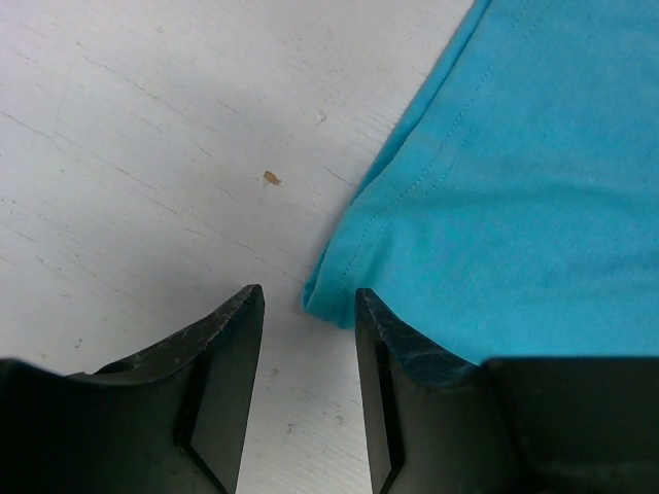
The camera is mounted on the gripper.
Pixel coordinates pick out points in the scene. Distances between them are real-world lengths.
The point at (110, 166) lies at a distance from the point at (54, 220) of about 0.033m.
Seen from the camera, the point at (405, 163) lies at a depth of 0.145m.
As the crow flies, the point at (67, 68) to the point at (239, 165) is 0.074m.
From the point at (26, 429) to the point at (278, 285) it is 0.126m.
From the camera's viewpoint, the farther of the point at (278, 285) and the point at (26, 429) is the point at (278, 285).
